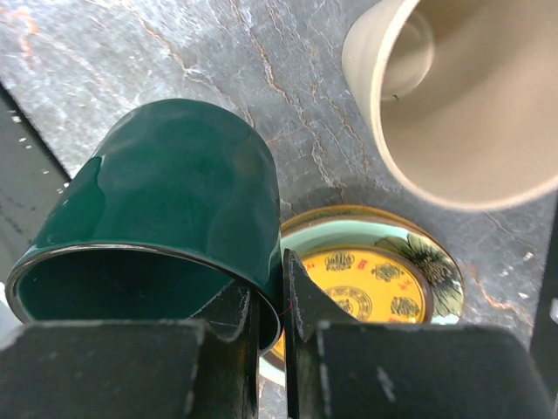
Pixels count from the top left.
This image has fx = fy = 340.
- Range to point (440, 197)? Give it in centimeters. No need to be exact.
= 12
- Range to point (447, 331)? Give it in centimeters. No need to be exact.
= 3
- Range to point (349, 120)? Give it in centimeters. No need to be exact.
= 24
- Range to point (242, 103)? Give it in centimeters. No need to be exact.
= 23
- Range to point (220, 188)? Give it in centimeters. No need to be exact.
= 11
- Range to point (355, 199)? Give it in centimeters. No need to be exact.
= 27
